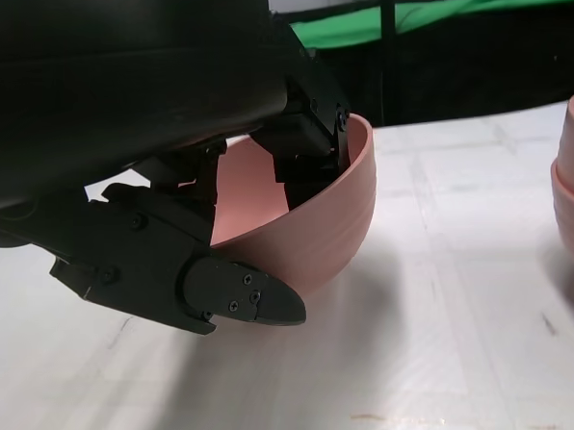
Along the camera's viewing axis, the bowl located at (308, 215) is 13.1cm out.
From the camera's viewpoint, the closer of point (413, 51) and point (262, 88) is point (262, 88).
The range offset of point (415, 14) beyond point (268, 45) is 66.8cm.
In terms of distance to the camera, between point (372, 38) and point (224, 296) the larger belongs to point (372, 38).
